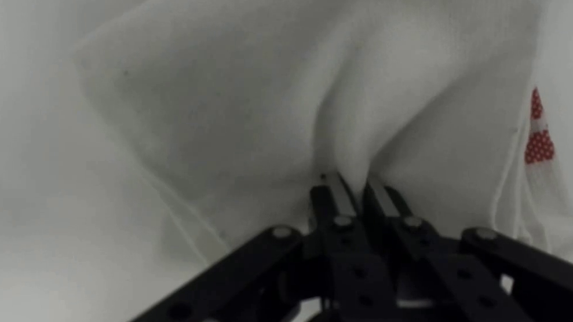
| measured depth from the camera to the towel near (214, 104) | 16 cm. |
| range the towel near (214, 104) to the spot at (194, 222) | 5 cm. |
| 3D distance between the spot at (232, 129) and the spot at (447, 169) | 8 cm. |
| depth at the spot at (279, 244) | 12 cm. |
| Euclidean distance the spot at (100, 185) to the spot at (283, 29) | 10 cm. |
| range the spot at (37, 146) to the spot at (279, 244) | 12 cm. |
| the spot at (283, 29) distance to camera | 15 cm. |
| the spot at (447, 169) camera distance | 16 cm. |
